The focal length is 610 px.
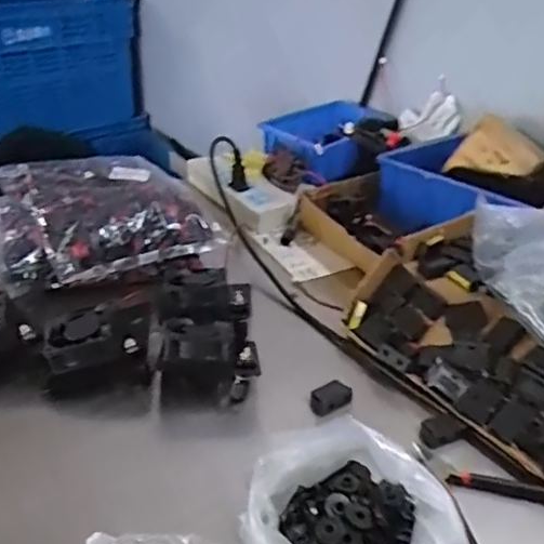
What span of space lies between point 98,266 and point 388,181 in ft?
1.218

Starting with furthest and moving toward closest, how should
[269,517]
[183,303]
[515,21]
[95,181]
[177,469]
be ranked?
1. [515,21]
2. [95,181]
3. [183,303]
4. [177,469]
5. [269,517]

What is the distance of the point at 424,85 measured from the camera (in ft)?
3.468

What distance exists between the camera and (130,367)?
0.542 meters

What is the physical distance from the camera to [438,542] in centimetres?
35.1

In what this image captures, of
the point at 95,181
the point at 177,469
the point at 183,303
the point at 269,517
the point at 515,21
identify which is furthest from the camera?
the point at 515,21

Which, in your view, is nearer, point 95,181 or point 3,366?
point 3,366

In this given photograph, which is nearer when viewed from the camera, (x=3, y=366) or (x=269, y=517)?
(x=269, y=517)

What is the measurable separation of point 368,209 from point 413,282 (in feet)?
0.718

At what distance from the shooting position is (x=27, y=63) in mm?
1409

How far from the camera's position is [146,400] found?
1.799ft

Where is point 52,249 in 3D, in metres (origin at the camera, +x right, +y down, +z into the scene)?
(-0.221, -0.022, 0.625)

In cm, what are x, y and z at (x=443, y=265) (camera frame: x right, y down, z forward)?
(17.7, -0.6, 62.2)

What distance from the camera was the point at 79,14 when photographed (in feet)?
4.634

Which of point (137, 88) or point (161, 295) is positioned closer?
point (161, 295)

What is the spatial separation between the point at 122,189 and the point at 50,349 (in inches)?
8.27

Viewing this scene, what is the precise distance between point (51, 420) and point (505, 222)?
1.421 ft

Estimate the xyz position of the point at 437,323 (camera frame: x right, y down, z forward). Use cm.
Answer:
(15.9, 5.0, 57.8)

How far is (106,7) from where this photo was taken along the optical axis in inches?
57.68

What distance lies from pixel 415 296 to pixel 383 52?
0.529 meters

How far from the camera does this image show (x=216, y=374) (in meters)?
0.543

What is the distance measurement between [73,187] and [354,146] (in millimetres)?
416

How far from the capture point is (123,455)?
53.6 cm
